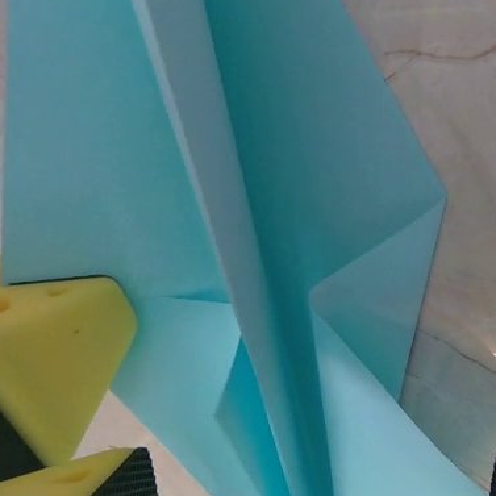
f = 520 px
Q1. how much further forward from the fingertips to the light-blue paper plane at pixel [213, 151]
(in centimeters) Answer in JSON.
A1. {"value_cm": 3.8}

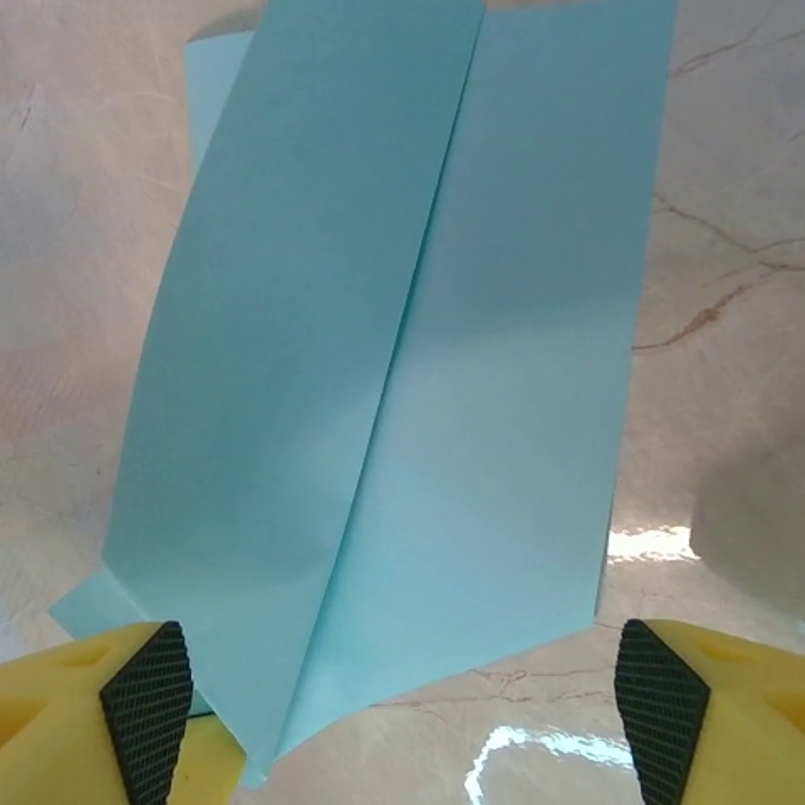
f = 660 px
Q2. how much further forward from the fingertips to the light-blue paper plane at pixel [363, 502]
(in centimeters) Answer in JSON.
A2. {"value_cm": 4.9}

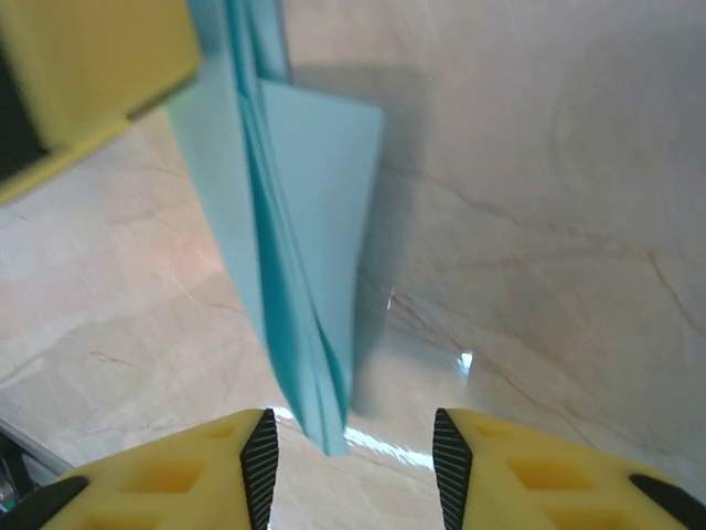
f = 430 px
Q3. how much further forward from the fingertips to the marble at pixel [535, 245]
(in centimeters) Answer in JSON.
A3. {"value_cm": 0.8}

